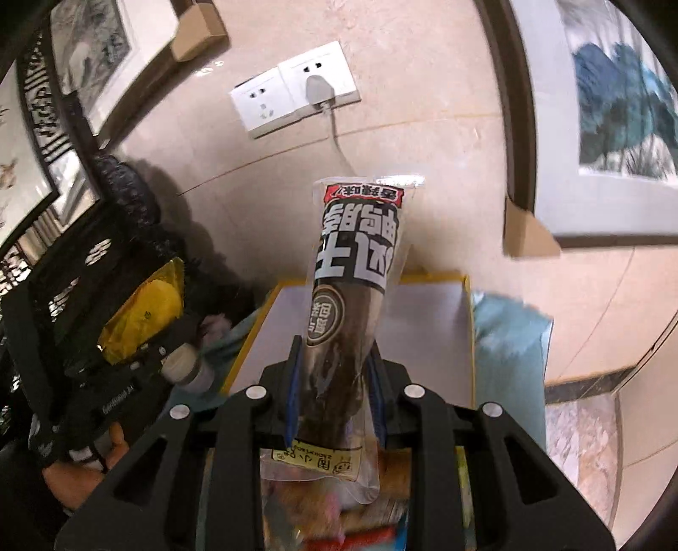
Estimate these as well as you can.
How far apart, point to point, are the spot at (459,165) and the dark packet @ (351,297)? 281 mm
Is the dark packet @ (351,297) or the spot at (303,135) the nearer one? the dark packet @ (351,297)
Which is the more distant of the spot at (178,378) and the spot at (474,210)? the spot at (178,378)
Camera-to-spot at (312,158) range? 336 mm
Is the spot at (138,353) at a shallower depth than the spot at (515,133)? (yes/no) yes
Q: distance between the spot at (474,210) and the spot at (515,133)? 137 mm
